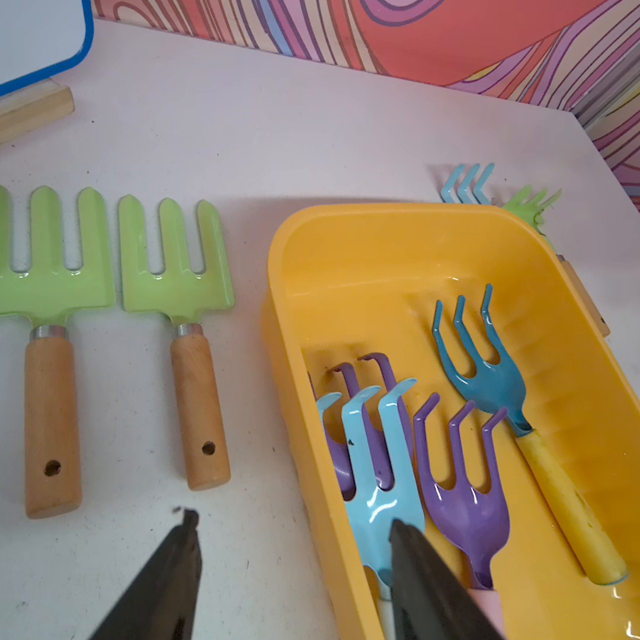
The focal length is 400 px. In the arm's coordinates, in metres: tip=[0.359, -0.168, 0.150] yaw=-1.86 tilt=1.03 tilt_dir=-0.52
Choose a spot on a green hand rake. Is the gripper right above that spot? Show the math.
Green hand rake: pixel (42, 293)
Going straight down, the gripper lands at: (198, 558)
Offset right in the picture ~ -0.103 m
Offset up in the picture ~ 0.123 m
Picture right, in the arm's axes = (cos(yaw), sin(yaw)) = (cos(-1.86), sin(-1.86)) = (-0.285, -0.958)
Picture up, in the arm's axes = (-sin(yaw), cos(yaw)) = (0.958, -0.285)
Move = offset right * picture right + offset up * picture up = -0.103 * (-0.285, -0.958) + 0.123 * (0.958, -0.285) = (0.147, 0.064) m
New position = tip + move = (0.359, -0.168) + (0.147, 0.064) = (0.506, -0.104) m
Length of the move = sqrt(0.147**2 + 0.064**2) = 0.160 m
Lined up (within 0.02 m)? 0.160 >= 0.02, so no
